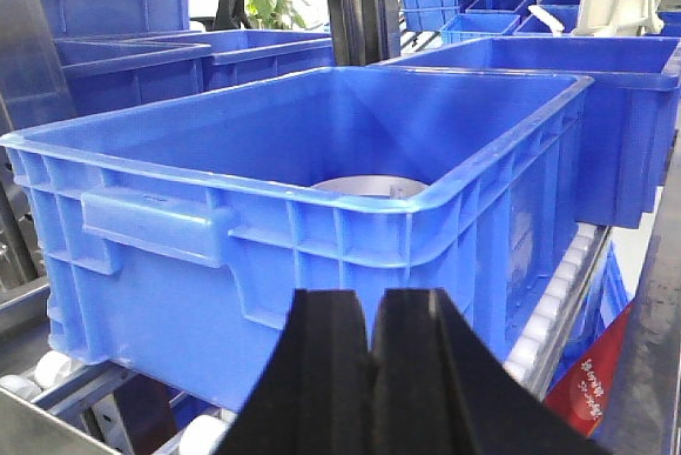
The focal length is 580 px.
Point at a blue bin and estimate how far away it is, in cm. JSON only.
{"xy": [346, 146], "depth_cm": 73.4}
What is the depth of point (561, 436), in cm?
7.1
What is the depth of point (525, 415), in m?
0.076
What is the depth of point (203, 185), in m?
0.293
